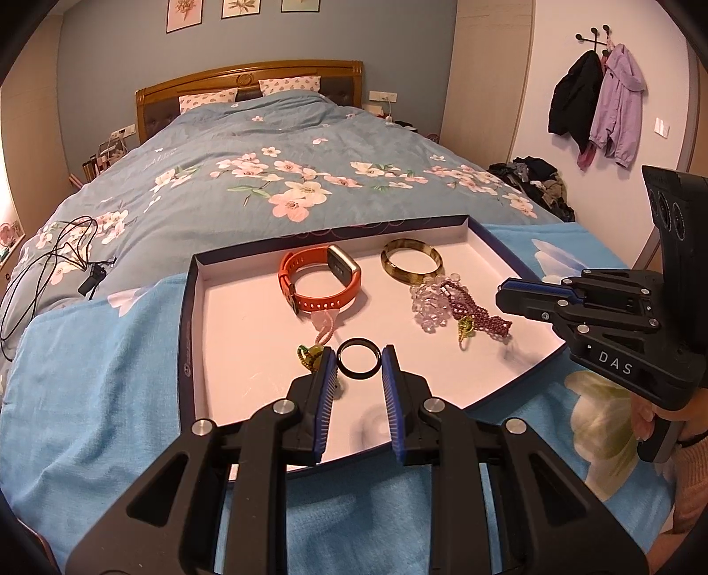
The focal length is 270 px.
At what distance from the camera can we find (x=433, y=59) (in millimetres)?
1746

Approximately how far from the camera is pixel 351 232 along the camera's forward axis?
25.8 cm

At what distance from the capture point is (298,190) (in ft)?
1.619

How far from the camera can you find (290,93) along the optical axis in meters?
1.449

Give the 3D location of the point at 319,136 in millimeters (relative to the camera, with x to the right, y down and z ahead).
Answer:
(-159, -631, 1025)

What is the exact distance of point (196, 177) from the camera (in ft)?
1.647

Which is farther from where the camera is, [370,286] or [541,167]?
[541,167]

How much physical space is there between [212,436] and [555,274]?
0.372 metres

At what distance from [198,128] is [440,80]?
209.8 centimetres

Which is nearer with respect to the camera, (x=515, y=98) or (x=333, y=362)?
(x=333, y=362)

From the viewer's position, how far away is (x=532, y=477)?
4.4 cm

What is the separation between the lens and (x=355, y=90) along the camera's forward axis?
1.752 metres

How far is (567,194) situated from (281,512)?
74.81 inches

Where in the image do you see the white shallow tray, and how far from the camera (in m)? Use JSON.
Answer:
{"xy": [229, 310], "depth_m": 0.206}

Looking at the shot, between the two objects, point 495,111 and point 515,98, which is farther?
point 495,111

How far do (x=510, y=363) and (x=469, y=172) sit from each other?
823 mm

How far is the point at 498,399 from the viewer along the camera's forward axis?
0.164m

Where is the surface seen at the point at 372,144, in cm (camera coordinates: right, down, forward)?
(6.0, -55.3, 97.5)
